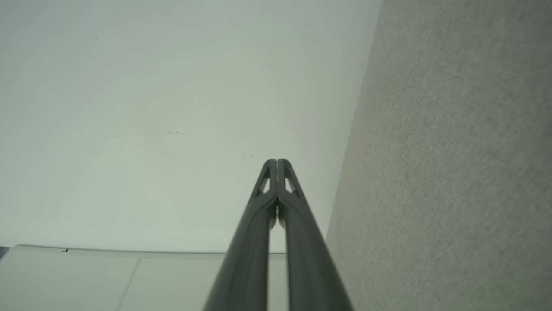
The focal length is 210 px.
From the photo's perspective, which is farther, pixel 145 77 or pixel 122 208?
pixel 122 208

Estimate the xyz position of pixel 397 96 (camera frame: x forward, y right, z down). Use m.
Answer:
(0.219, 0.129, -0.060)

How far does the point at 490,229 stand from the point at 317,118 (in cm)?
44.4

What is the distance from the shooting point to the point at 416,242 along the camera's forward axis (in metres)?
0.19

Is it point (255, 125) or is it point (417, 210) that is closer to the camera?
point (417, 210)

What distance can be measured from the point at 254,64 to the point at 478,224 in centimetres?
47.0

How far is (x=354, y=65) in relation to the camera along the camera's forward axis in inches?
19.10

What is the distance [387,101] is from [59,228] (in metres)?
1.14

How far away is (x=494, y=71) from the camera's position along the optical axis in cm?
12.1

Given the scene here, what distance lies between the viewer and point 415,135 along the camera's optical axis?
0.19m

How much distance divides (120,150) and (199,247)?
18.54 inches

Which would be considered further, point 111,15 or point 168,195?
point 168,195

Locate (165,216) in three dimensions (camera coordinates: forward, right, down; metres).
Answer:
(0.731, -0.384, 0.218)

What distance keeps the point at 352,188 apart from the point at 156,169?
0.56 m

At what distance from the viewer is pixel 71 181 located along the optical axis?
65.2cm

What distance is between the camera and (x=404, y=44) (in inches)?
8.17

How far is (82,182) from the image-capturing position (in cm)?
65.5

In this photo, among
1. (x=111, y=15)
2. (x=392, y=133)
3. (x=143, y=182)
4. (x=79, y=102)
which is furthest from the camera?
(x=143, y=182)

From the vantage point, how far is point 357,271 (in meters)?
0.32

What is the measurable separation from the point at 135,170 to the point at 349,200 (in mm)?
613

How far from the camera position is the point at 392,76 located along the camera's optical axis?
0.749 feet

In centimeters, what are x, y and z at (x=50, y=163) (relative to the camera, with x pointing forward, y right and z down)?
(62.1, -69.8, 3.1)

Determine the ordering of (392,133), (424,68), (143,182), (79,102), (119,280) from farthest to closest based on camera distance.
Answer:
(119,280), (143,182), (79,102), (392,133), (424,68)
